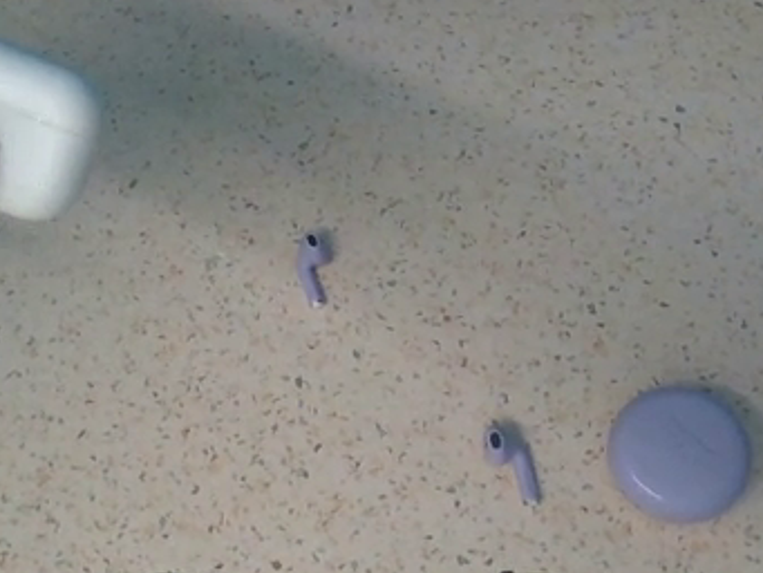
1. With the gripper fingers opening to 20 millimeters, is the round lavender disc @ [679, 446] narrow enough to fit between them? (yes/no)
no
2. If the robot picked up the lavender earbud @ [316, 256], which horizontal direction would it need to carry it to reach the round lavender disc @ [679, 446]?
right
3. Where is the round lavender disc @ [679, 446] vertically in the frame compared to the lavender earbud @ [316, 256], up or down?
down
